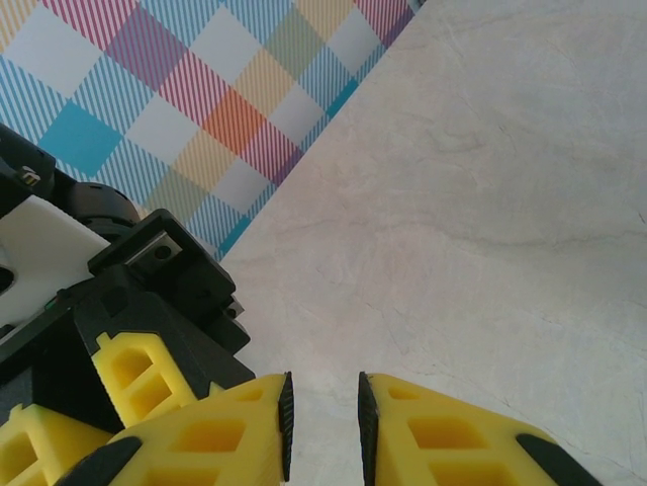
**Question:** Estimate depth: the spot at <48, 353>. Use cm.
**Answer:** Around 12.8 centimetres.

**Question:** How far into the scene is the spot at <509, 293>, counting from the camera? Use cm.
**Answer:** Around 37.6 centimetres.

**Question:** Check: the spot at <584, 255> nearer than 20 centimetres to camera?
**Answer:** No.

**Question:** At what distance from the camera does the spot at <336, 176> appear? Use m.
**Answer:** Around 0.642 metres.

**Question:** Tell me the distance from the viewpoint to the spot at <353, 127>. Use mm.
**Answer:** Around 674 millimetres.

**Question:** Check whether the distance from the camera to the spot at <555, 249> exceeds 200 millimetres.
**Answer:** Yes.

